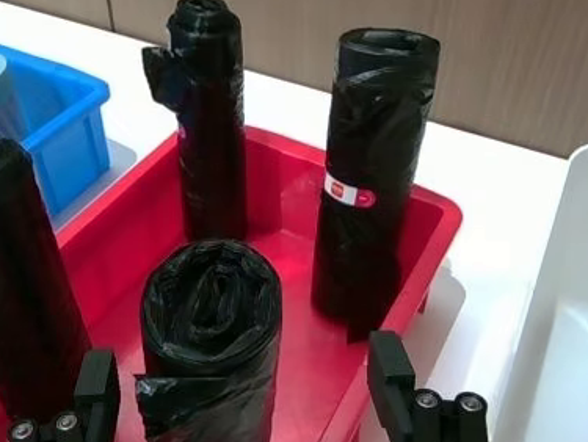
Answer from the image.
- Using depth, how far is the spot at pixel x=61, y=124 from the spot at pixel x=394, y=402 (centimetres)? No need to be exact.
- Around 31 centimetres
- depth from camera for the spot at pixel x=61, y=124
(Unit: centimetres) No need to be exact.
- Around 39 centimetres
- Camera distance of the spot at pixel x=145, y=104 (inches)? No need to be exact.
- Around 21 inches
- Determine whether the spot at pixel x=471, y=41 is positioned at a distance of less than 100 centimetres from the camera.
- Yep
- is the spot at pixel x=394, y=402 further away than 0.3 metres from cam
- Nope
